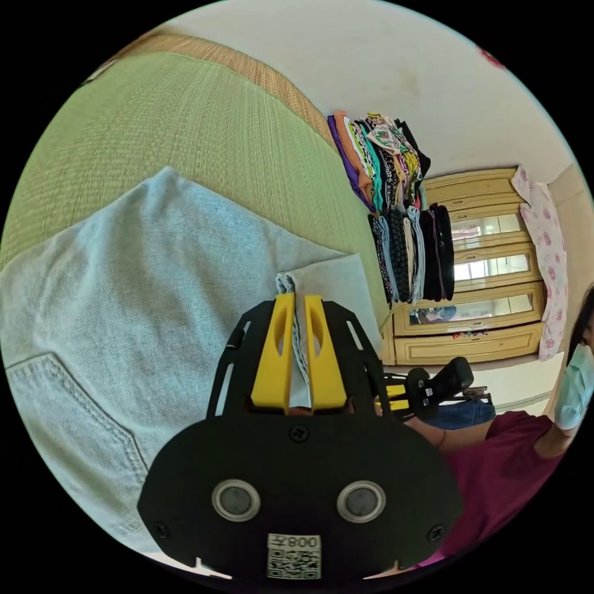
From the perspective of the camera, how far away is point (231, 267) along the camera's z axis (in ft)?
0.658

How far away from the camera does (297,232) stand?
343mm

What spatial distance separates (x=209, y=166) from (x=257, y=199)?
99 millimetres

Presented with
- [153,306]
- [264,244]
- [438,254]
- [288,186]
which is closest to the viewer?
[153,306]

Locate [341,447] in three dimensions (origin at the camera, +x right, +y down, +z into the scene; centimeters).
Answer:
(1.3, 4.6, 4.3)

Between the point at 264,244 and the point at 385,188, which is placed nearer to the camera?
the point at 264,244

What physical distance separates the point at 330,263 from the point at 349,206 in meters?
0.445

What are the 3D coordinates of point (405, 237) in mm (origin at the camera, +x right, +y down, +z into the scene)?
(556, -343, 775)

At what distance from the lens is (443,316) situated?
1.619 metres

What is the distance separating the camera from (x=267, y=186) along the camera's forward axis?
0.929 feet

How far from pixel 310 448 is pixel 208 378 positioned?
14.8 centimetres

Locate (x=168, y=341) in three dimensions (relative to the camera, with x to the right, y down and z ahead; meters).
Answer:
(-0.117, 0.034, 0.127)

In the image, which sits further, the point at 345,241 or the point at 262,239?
the point at 345,241

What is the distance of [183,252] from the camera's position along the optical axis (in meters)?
0.148

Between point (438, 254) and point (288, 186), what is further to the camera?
point (438, 254)

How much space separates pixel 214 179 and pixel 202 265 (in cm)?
14.2

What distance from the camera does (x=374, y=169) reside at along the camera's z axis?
0.633 meters

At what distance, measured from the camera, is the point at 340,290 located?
14.59 inches

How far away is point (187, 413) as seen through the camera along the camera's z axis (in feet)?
0.414

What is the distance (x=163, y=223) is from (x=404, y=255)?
3.174 feet

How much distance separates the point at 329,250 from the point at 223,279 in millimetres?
270

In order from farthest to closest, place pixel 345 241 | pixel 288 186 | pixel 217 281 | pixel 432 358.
pixel 432 358
pixel 345 241
pixel 288 186
pixel 217 281

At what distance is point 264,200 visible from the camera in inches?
10.86
